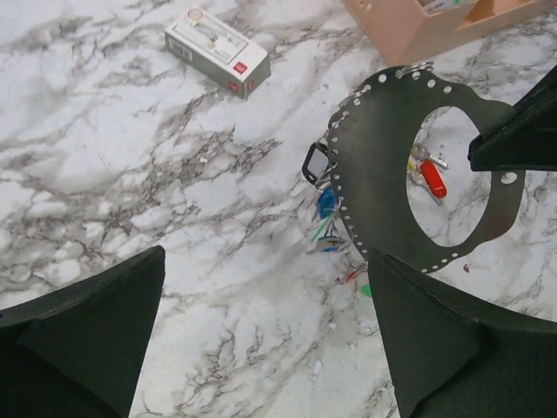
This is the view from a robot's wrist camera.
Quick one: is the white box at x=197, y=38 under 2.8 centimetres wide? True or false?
False.

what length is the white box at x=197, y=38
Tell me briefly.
Roughly 12.0 centimetres at its longest.

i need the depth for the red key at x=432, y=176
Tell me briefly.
It's about 40.9 centimetres away.

